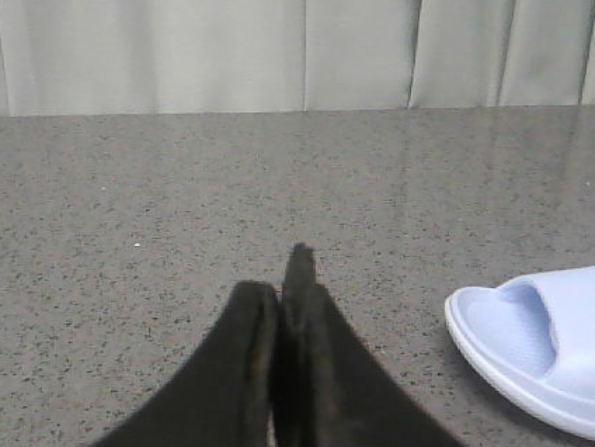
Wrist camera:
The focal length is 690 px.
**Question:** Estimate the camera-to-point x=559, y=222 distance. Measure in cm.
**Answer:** 54.1 centimetres

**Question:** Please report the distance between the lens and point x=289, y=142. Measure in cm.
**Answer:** 67.9 centimetres

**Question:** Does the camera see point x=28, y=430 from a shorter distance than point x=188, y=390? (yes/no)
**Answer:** No

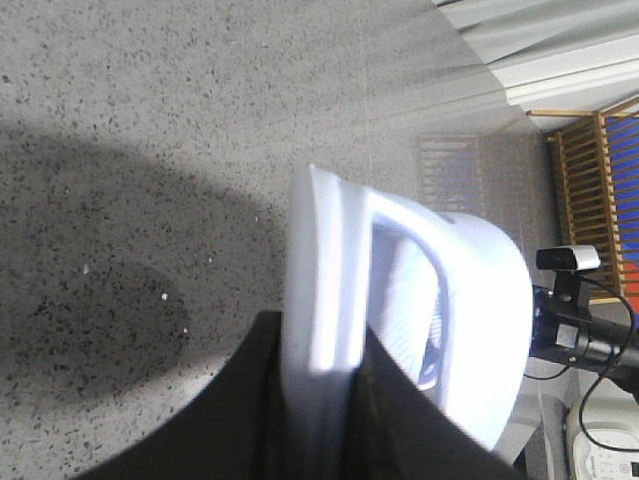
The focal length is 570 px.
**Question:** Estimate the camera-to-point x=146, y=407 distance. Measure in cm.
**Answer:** 25.9 centimetres

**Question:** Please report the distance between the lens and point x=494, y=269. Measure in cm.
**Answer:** 16.3 centimetres

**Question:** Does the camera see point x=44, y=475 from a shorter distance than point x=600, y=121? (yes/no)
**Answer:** Yes

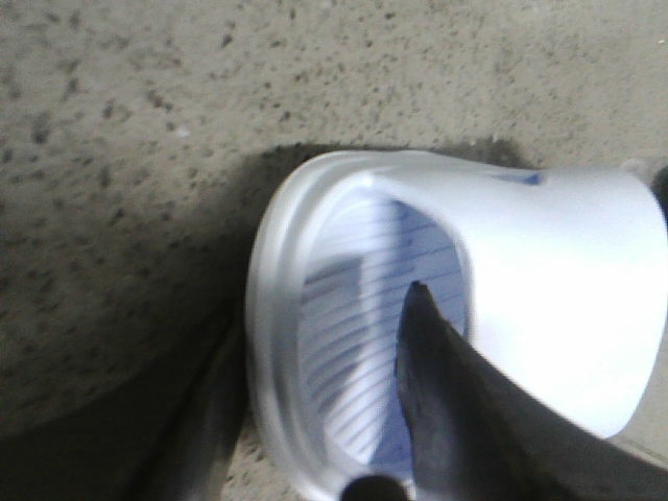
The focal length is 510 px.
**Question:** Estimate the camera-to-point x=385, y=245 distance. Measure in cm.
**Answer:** 13.8 centimetres

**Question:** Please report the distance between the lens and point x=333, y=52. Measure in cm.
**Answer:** 14.2 centimetres

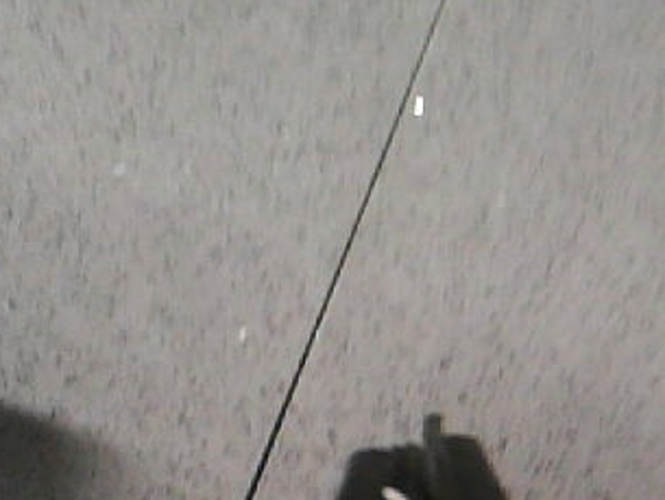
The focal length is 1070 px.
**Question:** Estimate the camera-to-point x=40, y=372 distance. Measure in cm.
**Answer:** 40.1 centimetres

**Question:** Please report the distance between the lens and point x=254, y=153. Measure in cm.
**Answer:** 43.8 centimetres

